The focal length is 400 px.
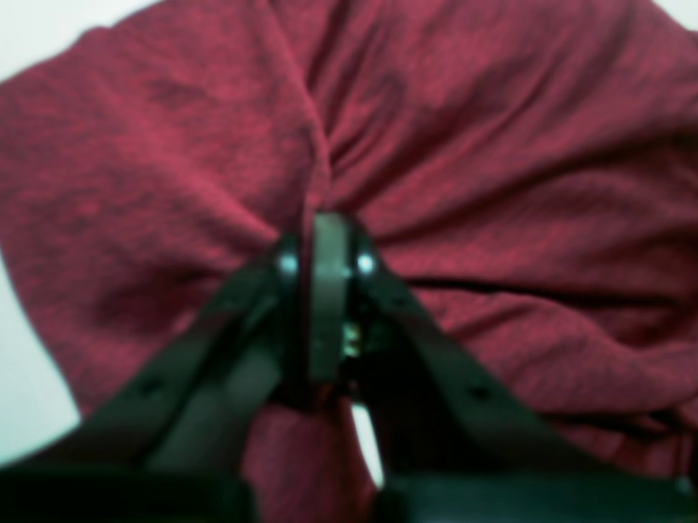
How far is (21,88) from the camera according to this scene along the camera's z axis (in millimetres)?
118

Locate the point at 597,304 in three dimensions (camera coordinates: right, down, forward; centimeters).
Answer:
(9.7, 1.7, 16.3)

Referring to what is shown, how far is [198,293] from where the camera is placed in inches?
4.87

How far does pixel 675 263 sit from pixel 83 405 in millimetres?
223

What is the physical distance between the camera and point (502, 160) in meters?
0.154

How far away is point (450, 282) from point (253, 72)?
10.3cm

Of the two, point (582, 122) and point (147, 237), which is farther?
point (582, 122)

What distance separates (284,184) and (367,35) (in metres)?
0.068

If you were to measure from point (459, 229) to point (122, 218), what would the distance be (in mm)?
116

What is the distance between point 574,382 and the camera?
0.141 meters

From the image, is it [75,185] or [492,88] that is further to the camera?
[492,88]

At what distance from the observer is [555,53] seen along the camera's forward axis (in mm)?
170

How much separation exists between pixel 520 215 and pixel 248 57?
117 mm

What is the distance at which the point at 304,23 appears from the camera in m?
0.146

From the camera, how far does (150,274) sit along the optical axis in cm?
11.6

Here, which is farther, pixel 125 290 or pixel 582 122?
pixel 582 122

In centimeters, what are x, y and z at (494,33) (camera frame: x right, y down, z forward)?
(5.8, -9.2, 16.6)

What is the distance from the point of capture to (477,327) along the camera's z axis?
141 millimetres

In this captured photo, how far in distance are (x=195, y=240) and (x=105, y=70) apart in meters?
0.068

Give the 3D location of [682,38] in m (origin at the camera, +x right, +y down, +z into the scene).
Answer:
(0.143, -0.096, 0.181)

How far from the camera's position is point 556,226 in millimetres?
159
